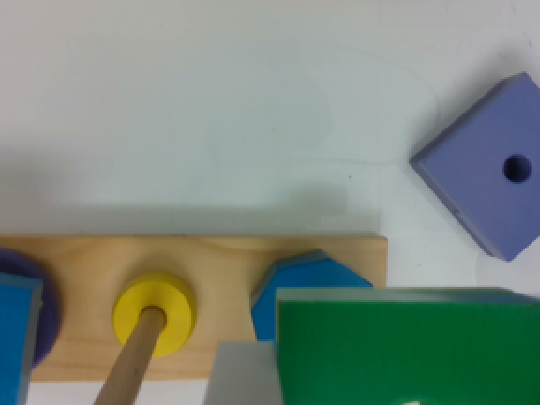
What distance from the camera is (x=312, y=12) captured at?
1.145ft

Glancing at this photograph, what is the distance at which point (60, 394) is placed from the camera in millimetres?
355

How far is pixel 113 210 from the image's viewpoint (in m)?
0.352

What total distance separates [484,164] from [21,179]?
10.79 inches

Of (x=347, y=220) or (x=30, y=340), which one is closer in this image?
(x=30, y=340)

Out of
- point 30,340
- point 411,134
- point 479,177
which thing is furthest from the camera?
point 411,134

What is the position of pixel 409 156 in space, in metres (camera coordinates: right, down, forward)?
(0.087, -0.029, 0.361)

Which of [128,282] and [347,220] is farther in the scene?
[347,220]

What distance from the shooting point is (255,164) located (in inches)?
13.99

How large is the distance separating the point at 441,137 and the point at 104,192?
8.13 inches

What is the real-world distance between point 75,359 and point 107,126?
0.458 feet

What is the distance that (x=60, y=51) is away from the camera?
1.122 ft

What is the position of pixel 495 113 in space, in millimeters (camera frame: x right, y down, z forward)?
(130, -51, 335)

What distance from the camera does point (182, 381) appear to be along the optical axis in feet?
1.182

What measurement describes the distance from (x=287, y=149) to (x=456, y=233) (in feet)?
0.393

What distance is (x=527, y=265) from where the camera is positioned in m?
0.372

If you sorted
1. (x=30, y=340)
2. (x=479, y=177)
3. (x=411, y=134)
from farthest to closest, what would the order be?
(x=411, y=134), (x=479, y=177), (x=30, y=340)

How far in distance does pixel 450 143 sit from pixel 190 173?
0.155m

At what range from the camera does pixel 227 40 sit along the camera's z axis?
34.7 centimetres

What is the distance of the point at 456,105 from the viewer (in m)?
0.360

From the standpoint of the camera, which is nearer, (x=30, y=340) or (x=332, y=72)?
(x=30, y=340)

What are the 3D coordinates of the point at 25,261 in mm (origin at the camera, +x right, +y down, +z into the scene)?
(-137, 33, 322)

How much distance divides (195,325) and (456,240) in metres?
0.172
